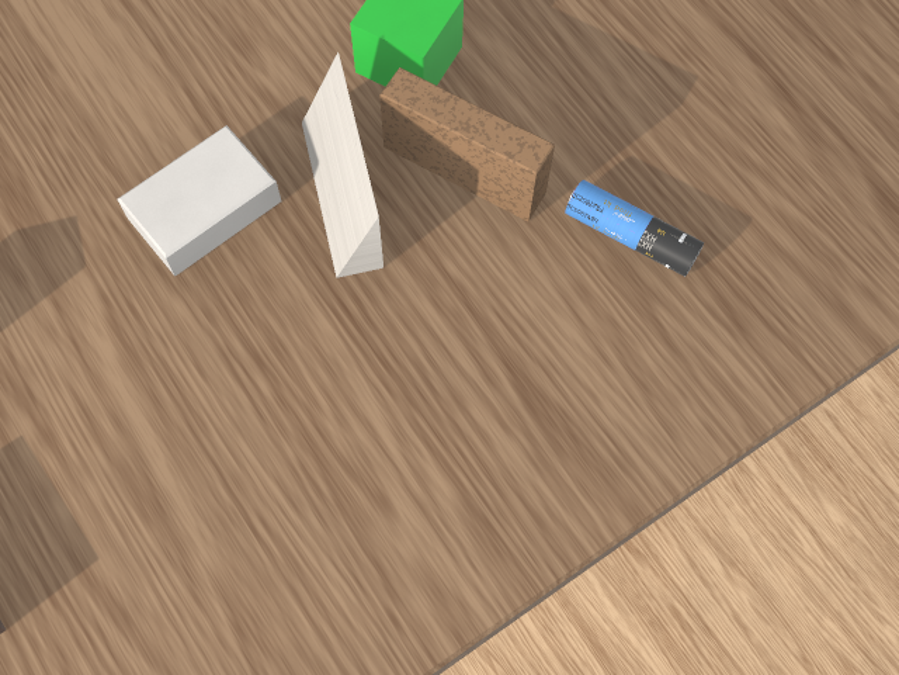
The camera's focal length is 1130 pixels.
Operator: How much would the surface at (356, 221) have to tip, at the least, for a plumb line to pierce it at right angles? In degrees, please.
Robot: About 66°
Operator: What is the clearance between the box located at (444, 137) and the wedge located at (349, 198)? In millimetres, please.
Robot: About 14 mm
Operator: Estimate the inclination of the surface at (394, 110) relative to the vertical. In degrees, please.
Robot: About 1°
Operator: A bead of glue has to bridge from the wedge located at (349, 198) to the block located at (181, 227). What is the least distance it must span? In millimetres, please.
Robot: About 18 mm
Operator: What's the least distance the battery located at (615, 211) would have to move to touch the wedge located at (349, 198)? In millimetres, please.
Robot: About 90 mm
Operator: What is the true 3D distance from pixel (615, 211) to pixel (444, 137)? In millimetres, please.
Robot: About 88 mm
